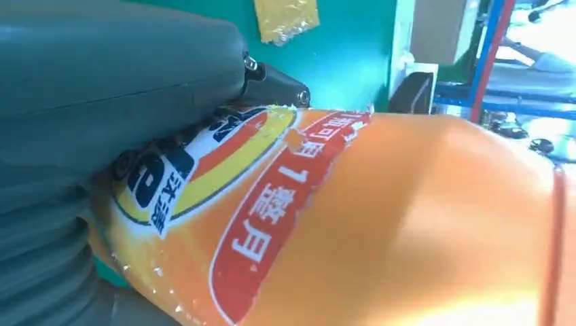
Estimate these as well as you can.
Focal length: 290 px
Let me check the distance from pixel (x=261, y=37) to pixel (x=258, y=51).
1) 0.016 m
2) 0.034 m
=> 1)
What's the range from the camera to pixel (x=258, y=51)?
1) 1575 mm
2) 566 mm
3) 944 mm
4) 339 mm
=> 4)
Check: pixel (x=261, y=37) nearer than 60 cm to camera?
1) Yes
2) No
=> 1)
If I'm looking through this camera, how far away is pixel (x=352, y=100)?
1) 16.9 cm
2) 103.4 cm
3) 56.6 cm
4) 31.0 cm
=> 3)
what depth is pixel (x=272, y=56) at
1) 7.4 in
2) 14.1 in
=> 2)
